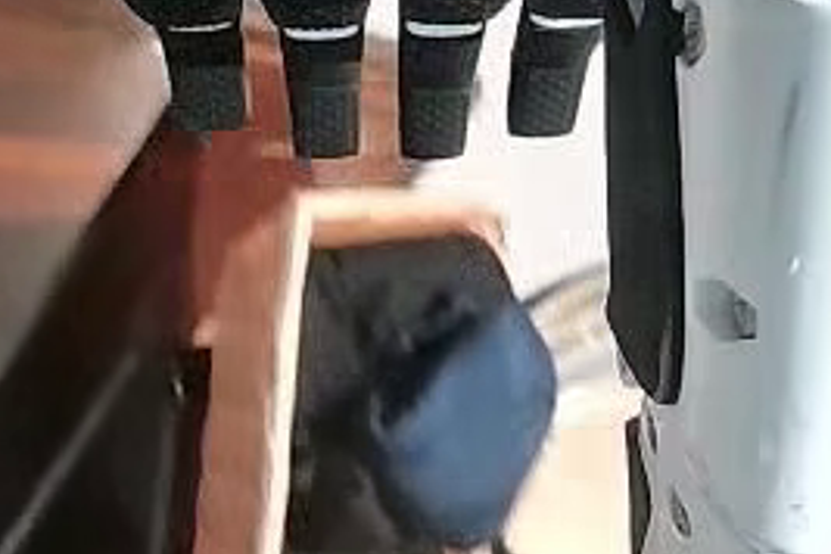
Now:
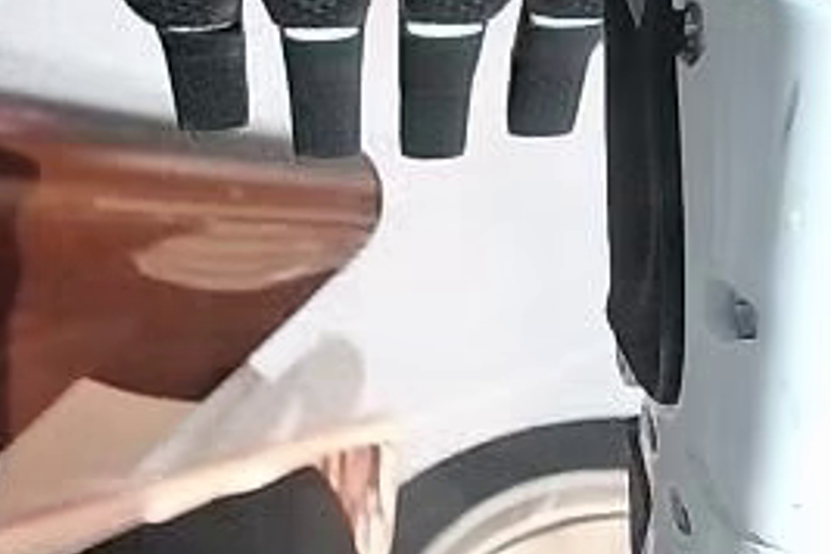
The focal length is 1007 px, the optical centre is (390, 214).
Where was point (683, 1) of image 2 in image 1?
on the gripper
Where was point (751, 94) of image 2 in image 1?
on the gripper
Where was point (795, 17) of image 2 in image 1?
on the gripper
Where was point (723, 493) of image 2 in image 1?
on the gripper
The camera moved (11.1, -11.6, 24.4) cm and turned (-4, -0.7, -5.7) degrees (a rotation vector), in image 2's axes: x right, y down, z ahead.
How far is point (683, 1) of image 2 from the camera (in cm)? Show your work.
Match in image 1: it moves with the camera, so can't triangulate
Depth by eye ≈ 7.0 cm
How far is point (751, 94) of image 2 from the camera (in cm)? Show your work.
Match in image 1: it moves with the camera, so can't triangulate
Depth by eye ≈ 6.2 cm
